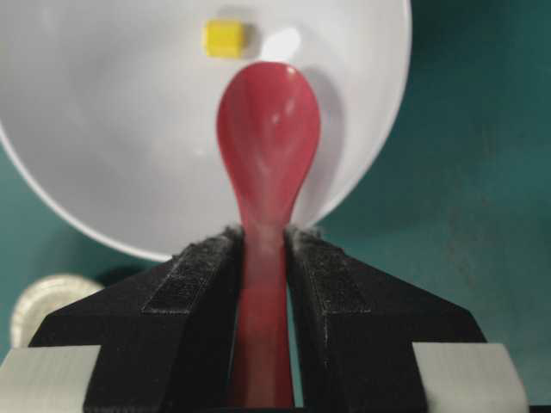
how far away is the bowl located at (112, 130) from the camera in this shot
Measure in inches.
8.9 in

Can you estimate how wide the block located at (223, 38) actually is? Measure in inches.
0.7 in

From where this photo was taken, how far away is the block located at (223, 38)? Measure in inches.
8.5 in

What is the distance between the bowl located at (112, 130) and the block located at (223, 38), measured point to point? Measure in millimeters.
58 mm

